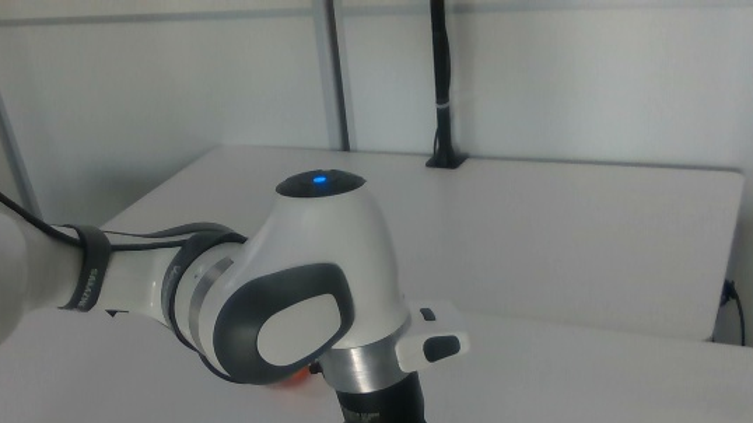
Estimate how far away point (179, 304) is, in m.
0.654
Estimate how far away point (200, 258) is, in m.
0.657
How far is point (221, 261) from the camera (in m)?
0.641
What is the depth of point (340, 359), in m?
0.691
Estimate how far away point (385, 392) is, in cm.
71.9
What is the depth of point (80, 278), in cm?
64.3
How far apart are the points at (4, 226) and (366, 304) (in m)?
0.273
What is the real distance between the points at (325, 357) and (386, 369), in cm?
5.2
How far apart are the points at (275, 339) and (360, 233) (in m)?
0.104
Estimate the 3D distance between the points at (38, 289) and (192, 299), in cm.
11.0
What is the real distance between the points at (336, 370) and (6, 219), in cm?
28.9
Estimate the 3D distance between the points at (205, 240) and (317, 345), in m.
0.133
